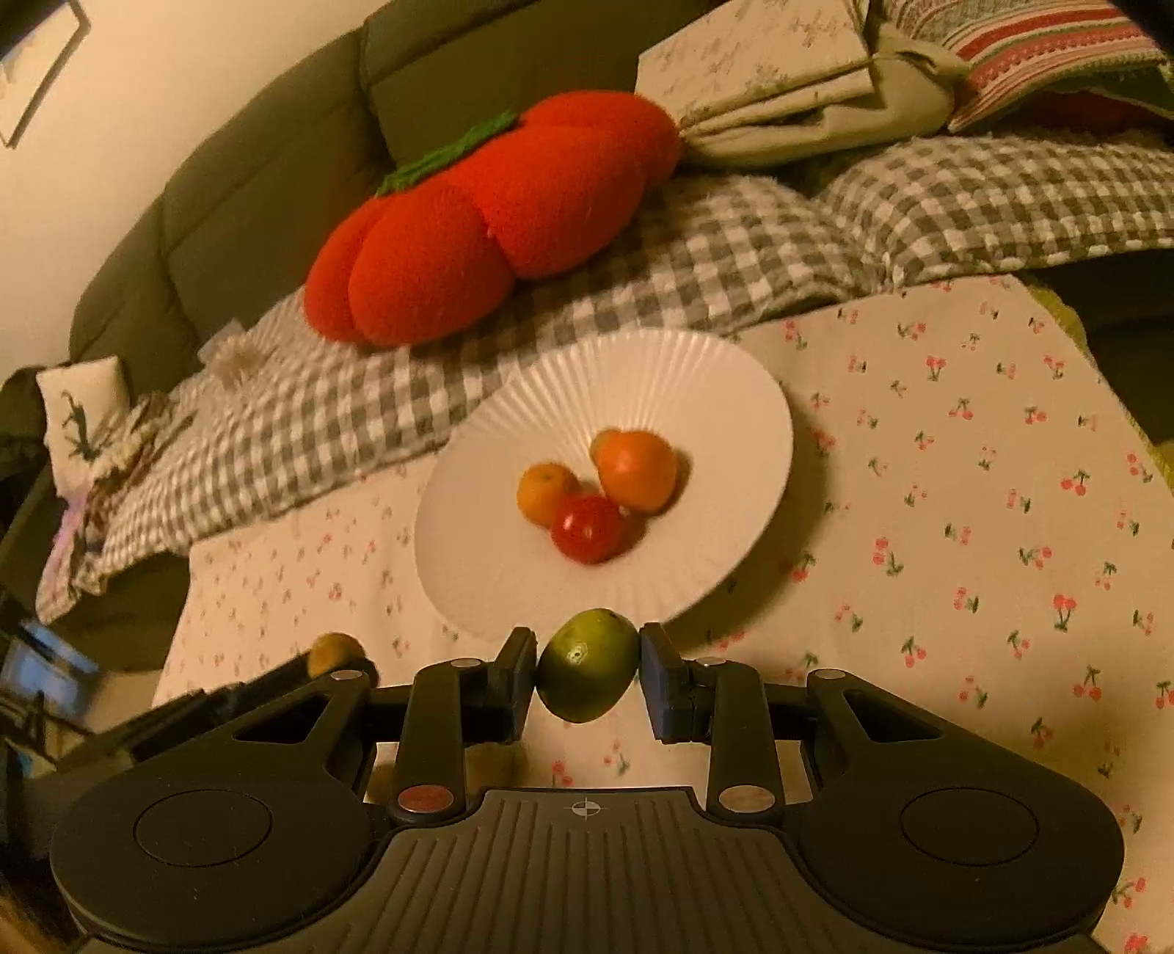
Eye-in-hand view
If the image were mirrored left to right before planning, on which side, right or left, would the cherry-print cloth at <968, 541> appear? left
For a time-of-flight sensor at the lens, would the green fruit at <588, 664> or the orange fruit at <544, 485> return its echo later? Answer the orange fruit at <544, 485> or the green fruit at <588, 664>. the orange fruit
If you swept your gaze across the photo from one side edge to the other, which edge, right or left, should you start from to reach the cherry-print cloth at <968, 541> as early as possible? right
